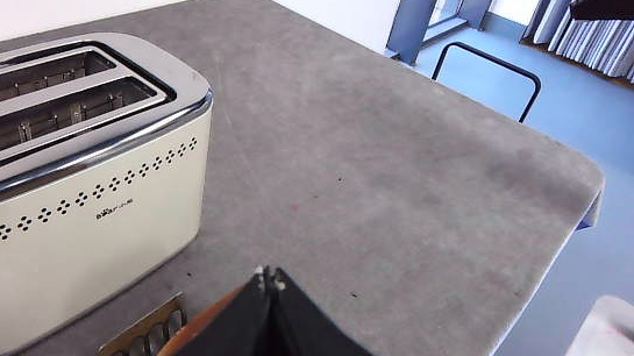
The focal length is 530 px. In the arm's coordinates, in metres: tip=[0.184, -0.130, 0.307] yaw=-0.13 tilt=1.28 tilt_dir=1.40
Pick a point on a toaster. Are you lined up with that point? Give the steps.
Toaster: at (54, 192)
Spot straight below the gripper: below the picture
Error right in the picture ≈ -0.123 m
Error up in the picture ≈ 0.178 m
Picture right, in the arm's axes = (cos(yaw), sin(yaw)) = (cos(-0.13), sin(-0.13)) = (0.992, -0.130)
Picture up, in the arm's axes = (-sin(yaw), cos(yaw)) = (0.130, 0.992)
Move = error right × picture right + error up × picture up = -0.123 × (0.992, -0.130) + 0.178 × (0.130, 0.992) = (-0.099, 0.193) m
Target = tip + move = (0.184, -0.130) + (-0.099, 0.193) = (0.085, 0.063) m
Distance to move = √((-0.099)² + 0.193²) = 0.217 m
Lined up (within 0.02 m)? 0.217 ≥ 0.02, so no
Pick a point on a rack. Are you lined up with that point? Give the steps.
Rack: at (140, 337)
Spot straight below the gripper: below the picture
Error right in the picture ≈ -0.069 m
Error up in the picture ≈ 0.168 m
Picture right, in the arm's axes = (cos(yaw), sin(yaw)) = (cos(-0.13), sin(-0.13)) = (0.992, -0.130)
Picture up, in the arm's axes = (-sin(yaw), cos(yaw)) = (0.130, 0.992)
Move = error right × picture right + error up × picture up = -0.069 × (0.992, -0.130) + 0.168 × (0.130, 0.992) = (-0.047, 0.176) m
Target = tip + move = (0.184, -0.130) + (-0.047, 0.176) = (0.137, 0.046) m
Distance to move = √((-0.047)² + 0.176²) = 0.182 m
Lined up (within 0.02 m)? 0.182 ≥ 0.02, so no
